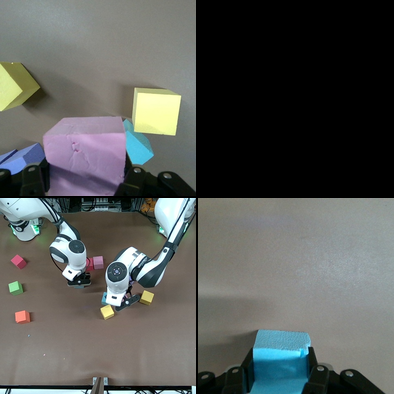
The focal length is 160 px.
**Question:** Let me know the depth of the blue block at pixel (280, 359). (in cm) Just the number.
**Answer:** 13.9

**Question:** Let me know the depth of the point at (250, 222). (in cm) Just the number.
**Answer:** 17.7

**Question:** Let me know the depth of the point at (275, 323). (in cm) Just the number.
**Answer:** 18.8

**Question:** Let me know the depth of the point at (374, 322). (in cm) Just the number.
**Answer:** 20.6

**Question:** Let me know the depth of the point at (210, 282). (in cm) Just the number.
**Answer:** 17.7

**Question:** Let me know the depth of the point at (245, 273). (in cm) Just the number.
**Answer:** 18.0

